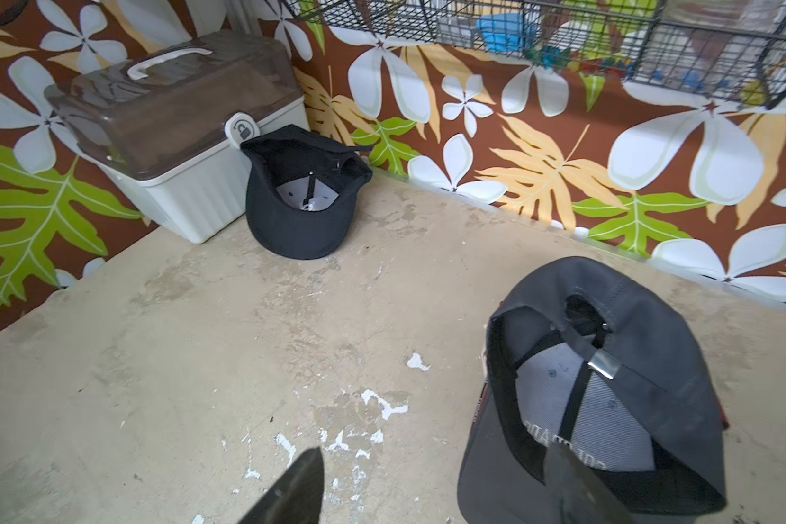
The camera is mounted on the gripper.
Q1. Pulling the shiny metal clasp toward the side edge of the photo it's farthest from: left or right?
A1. Left

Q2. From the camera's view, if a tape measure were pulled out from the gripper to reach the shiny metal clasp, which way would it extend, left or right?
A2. Right

